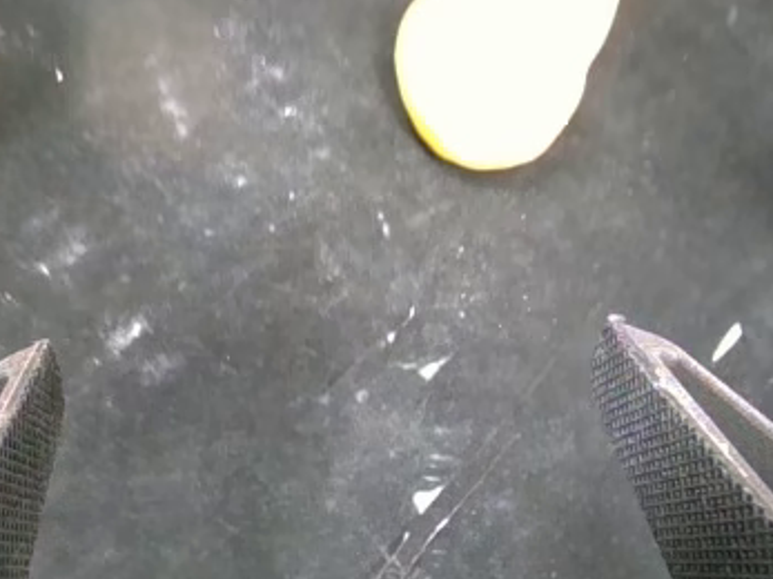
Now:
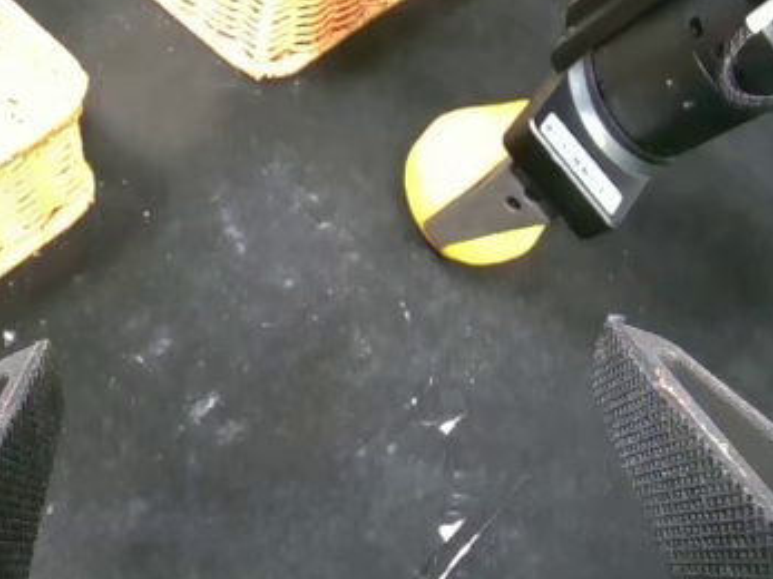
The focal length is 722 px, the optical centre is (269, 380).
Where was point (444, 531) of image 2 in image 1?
[419, 499]
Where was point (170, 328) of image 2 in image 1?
[85, 230]
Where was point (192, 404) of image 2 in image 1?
[111, 330]
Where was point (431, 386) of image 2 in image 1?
[411, 319]
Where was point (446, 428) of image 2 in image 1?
[428, 372]
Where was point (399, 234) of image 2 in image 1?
[382, 127]
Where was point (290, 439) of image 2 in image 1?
[236, 380]
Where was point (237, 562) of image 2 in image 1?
[162, 536]
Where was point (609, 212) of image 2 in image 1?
moved
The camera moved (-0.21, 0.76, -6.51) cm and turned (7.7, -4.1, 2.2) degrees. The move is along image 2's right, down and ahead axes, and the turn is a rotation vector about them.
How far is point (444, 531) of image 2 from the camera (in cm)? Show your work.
Same point in image 1: (419, 499)
Lens distortion: small
With the camera's turn undone = (419, 499) rotated by (-7.7, 4.1, -2.2) degrees = (486, 597)
Shift in y = 597 - 531 = 66 px
Pixels from centre = 597 - 380 = 217 px
Depth = (focal length * move down - pixels from centre * move ahead) / shift = (722 * 0.76 - 217 * (-6.51)) / 66 = (548.72 - (-1412.67)) / 66 = 1961.39 / 66 = 29.7 cm
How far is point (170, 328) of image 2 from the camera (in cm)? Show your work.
Same point in image 1: (85, 230)
Lens distortion: small
With the camera's turn undone = (85, 230) rotated by (-7.7, 4.1, -2.2) degrees = (138, 337)
Shift in x = 138 - 170 = -32 px
Pixels from centre = 138 - 269 = -131 px
Depth = (focal length * move right - pixels from centre * move ahead) / shift = (722 * (-0.21) - (-131) * (-6.51)) / (-32) = (-151.62 - 852.81) / (-32) = -1004.43 / (-32) = 31.4 cm
